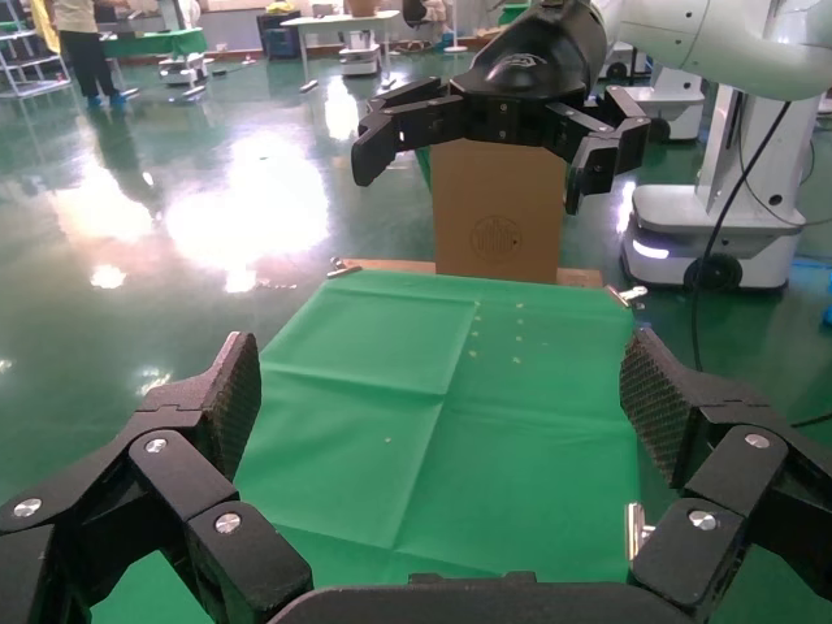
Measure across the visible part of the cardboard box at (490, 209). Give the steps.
True size ≈ 36.4 cm
Opposite edges: (433, 205), (562, 216)
Size in pixels = sqrt((562 - 433)^2 + (216 - 205)^2) = 129 px
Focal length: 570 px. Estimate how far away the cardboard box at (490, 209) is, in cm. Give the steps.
Distance = focal length * true size / size in pixels = 570 * 36.4 / 129 = 160.8 cm
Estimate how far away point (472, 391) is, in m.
0.83
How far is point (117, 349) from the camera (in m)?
2.10
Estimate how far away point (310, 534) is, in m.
0.64
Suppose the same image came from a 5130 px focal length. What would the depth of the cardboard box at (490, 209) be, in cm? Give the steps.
Distance = focal length * true size / size in pixels = 5130 * 36.4 / 129 = 1447.5 cm
